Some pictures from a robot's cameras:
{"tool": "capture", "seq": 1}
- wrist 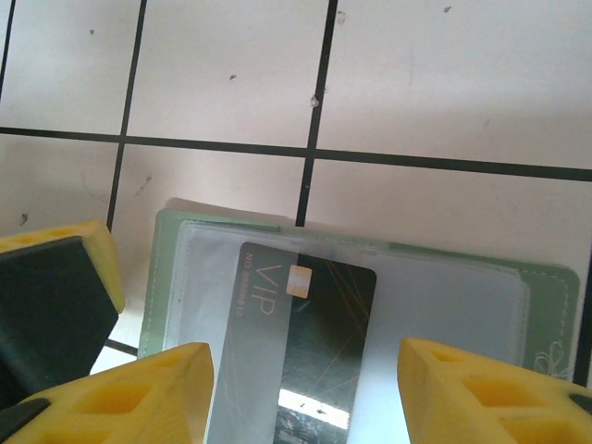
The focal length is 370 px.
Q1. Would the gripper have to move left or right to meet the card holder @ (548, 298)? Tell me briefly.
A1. I'm going with right.

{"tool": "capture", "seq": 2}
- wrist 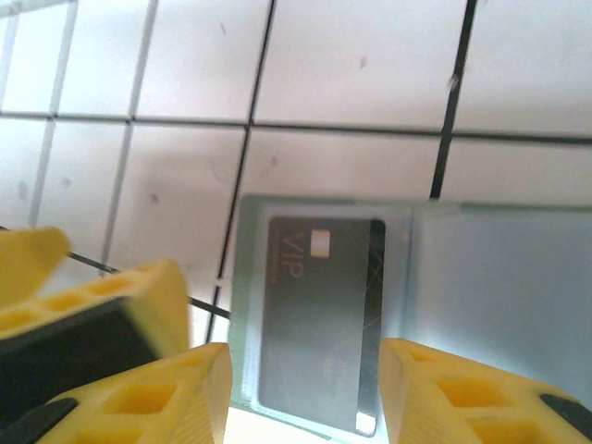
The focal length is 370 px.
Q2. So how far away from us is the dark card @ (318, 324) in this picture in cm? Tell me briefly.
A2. I'd estimate 16.1 centimetres.

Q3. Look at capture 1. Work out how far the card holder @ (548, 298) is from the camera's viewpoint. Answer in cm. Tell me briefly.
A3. The depth is 11.7 centimetres.

